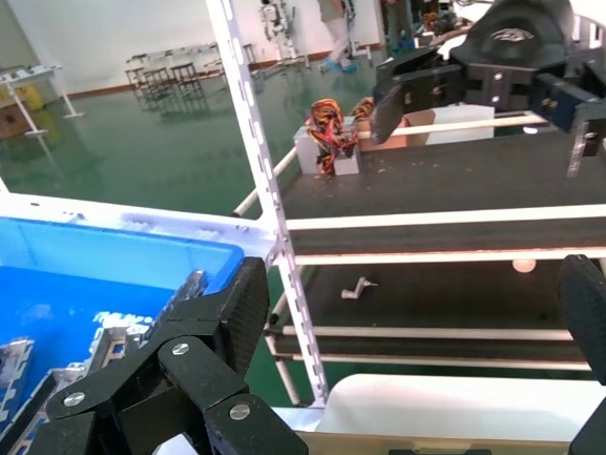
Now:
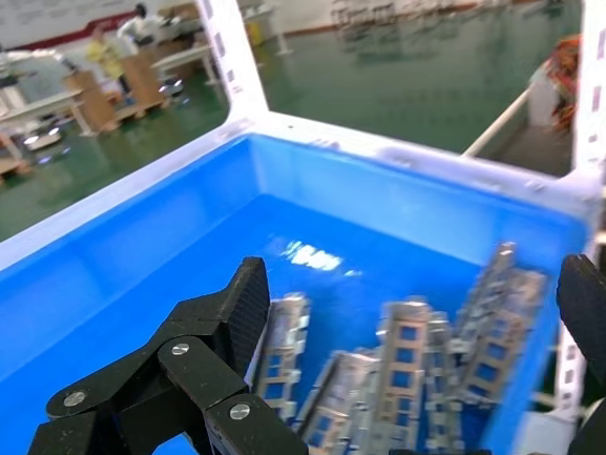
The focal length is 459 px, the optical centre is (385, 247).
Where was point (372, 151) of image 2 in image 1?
[115, 218]
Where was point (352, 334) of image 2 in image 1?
[73, 359]
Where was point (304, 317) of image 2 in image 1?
[26, 354]
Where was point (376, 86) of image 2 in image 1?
[183, 145]
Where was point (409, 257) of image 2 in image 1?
[130, 296]
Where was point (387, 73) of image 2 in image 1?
[193, 130]
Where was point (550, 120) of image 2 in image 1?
[317, 168]
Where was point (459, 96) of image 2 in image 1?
hidden
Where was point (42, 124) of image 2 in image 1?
out of view
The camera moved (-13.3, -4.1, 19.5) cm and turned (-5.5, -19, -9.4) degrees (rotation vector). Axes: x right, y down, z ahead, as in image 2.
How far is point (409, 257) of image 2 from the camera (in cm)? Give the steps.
Match in image 1: (130, 296)
Lens distortion: small
With the camera's turn undone = (130, 296) rotated by (5.5, 19, 9.4) degrees = (303, 223)
Shift in x = 303 - 409 = -106 px
Pixels from centre = 303 - 385 = -82 px
Depth = (focal length * move right - pixels from centre * move ahead) / shift = (459 * (-13.3) - (-82) * 19.5) / (-106) = (-6104.7 - (-1599)) / (-106) = -4505.7 / (-106) = 42.5 cm
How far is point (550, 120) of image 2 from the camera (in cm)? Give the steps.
Match in image 1: (317, 168)
Lens distortion: small
With the camera's turn undone = (317, 168) rotated by (5.5, 19, 9.4) degrees = (489, 123)
Shift in x = 489 - 550 = -61 px
Pixels from centre = 489 - 385 = 104 px
Depth = (focal length * move right - pixels from centre * move ahead) / shift = (459 * (-13.3) - 104 * 19.5) / (-61) = (-6104.7 - 2028) / (-61) = -8132.7 / (-61) = 133.3 cm
